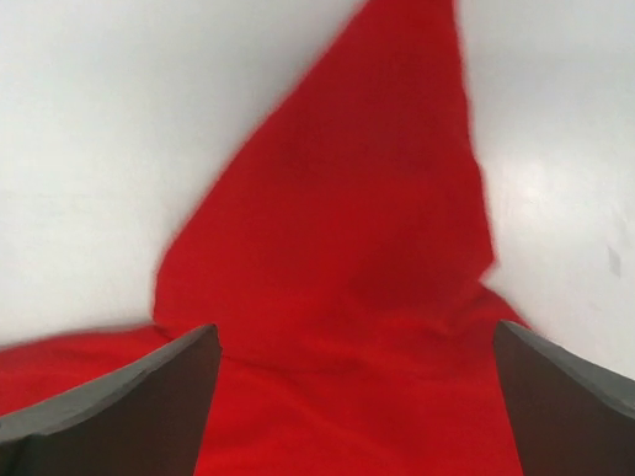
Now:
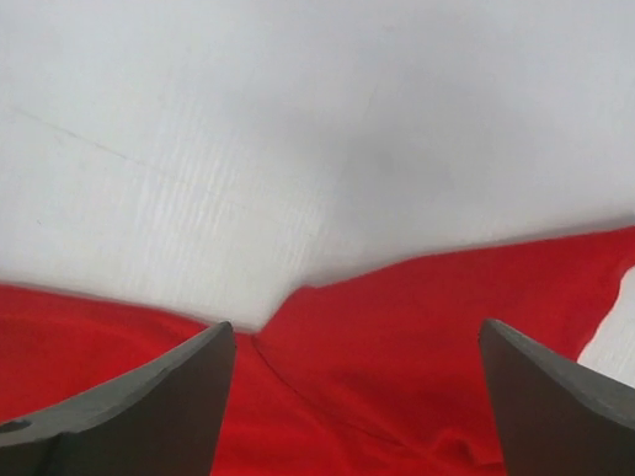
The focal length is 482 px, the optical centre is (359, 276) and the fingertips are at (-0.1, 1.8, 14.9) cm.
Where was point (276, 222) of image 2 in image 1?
[120, 193]
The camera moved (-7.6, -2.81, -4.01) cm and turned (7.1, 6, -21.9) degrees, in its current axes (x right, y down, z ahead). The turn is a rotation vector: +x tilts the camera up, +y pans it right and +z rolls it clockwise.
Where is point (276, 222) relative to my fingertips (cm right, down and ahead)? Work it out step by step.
Match in image 1: (120, 193)
Lens distortion: small
Without the rotation = (120, 193) rotated by (-7.1, -6, 21.9) degrees = (101, 154)
Shift in x = 101 − 276 = -175 px
Pixels from centre = 101 − 359 = -258 px
Depth = (focal length × move right − pixels from centre × move ahead) ÷ shift = (482 × (-7.6) − (-258) × (-4.01)) ÷ (-175) = (-3663.2 − 1034.58) ÷ (-175) = -4697.78 ÷ (-175) = 26.8 cm
Right of the camera = (x − centre x) × depth ÷ focal length = (276 − 359) × 26.8 ÷ 482 = -4.6 cm
Down from the camera = (y − centre y) × depth ÷ focal length = (222 − 276) × 26.8 ÷ 482 = -3.0 cm
From the fingertips = (right, down, depth) − fingertips = (-4.6, -3.0, 26.8) − (-0.1, 1.8, 14.9) = (-4.5, -4.8, 11.9) cm
Is that point where the fingertips would close? no
